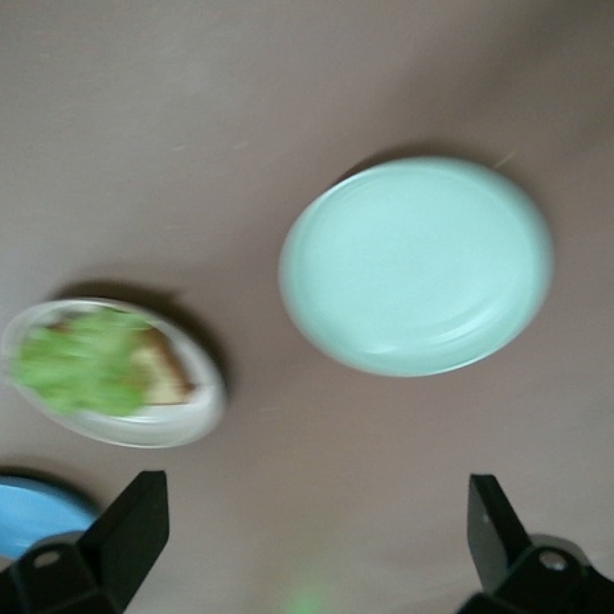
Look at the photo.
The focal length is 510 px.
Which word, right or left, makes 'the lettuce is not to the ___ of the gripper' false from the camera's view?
Left

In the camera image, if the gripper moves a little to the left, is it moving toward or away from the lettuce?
Toward

